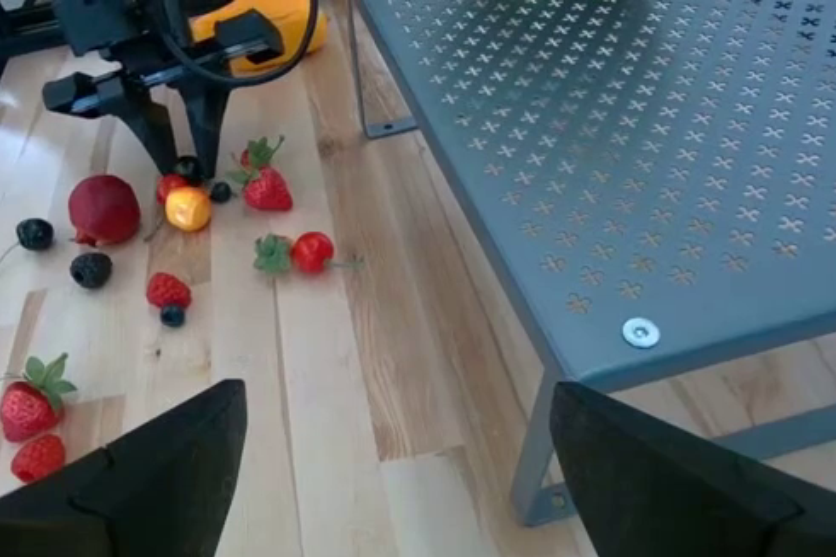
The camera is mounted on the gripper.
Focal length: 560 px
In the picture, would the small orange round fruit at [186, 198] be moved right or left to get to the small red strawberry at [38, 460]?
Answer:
Left.
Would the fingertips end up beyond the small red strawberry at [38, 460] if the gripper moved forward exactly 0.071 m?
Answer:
Nope.
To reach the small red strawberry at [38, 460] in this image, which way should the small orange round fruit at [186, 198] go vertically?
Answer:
Down.
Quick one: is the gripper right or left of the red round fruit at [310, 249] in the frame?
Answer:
Right.
